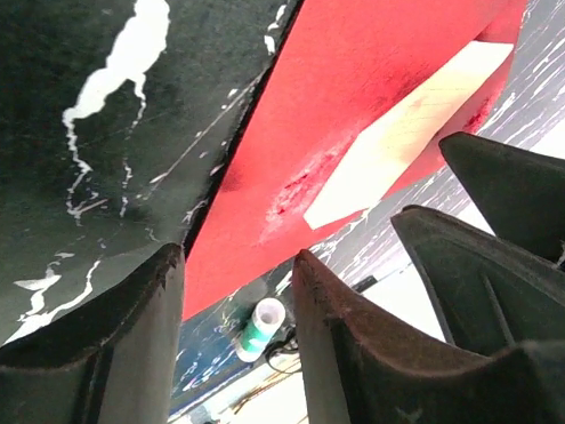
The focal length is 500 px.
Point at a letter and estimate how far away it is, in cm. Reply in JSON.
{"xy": [408, 135], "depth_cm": 22.2}
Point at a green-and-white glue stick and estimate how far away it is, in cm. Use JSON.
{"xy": [260, 326], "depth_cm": 32.1}
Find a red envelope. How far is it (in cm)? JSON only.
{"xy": [362, 62], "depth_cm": 13.9}
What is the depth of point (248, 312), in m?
0.33
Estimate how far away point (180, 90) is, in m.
0.10
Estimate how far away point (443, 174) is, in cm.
38.0
